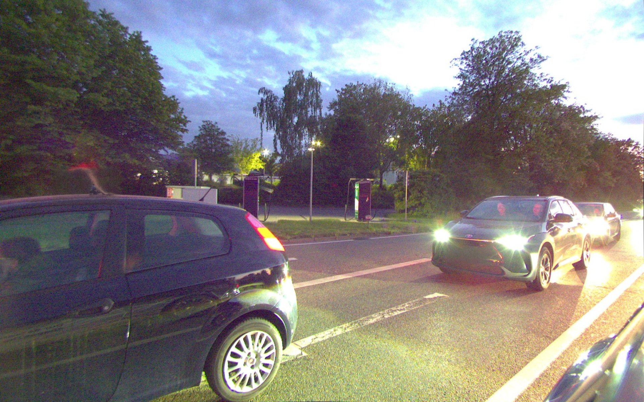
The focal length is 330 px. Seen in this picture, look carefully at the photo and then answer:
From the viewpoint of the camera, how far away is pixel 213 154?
44467 mm

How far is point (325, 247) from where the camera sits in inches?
393

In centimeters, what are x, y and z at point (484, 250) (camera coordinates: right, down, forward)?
(280, 86, 558)

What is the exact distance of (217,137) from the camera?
4781 cm

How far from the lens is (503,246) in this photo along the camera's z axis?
17.8 feet

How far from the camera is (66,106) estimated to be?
18.3 meters

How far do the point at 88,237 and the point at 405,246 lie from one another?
9424mm

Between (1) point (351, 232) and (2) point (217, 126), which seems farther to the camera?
(2) point (217, 126)

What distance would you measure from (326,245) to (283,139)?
83.6 ft

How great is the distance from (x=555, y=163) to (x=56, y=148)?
137ft

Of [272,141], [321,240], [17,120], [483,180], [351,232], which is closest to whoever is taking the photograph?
[321,240]

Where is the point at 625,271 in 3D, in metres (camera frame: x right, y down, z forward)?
(6.40, 1.49, 6.93)

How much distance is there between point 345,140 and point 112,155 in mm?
25276

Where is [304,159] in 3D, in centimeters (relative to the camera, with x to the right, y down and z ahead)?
(-139, -367, 3373)

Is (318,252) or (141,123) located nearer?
(318,252)

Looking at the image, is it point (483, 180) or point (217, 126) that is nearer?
point (483, 180)

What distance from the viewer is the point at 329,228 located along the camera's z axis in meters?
14.7

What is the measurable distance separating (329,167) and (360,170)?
3.77 m

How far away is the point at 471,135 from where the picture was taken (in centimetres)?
3561

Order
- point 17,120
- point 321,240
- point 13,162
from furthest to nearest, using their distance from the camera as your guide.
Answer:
point 13,162, point 17,120, point 321,240

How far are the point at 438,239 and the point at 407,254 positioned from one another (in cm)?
260

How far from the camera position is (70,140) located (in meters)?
16.8

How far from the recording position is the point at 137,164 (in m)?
18.9
